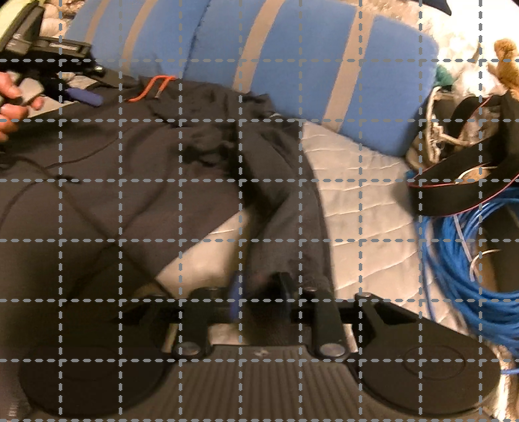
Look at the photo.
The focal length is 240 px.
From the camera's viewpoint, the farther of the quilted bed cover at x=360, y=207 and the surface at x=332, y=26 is the surface at x=332, y=26.
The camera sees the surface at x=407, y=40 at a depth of 14.6 inches.
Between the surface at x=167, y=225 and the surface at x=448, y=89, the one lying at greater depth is the surface at x=448, y=89.
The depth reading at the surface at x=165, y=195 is 10.2 inches.
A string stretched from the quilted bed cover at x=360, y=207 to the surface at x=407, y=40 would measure 16.1 inches.
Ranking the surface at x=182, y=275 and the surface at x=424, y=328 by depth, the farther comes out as the surface at x=182, y=275.
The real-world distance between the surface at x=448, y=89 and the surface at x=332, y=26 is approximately 11.9 inches.
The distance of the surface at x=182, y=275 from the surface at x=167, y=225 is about 2.0 inches.
